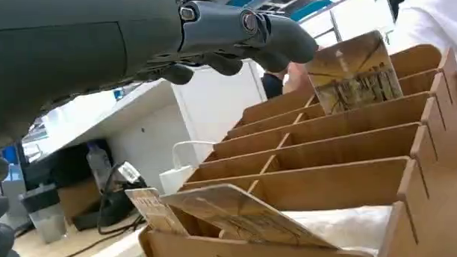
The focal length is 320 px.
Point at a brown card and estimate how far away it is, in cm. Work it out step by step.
Position in the image: (351, 69)
Edge pixels: (315, 89), (391, 62)
Apparent size = √((391 - 315)² + (89 - 62)²) = 81 px
Actual size ≈ 4.9 cm
Depth = focal length × actual size / apparent size = 320 × 4.9 / 81 = 19.4 cm
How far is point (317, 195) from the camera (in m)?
0.191
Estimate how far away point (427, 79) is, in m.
0.191
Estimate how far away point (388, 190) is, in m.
0.161
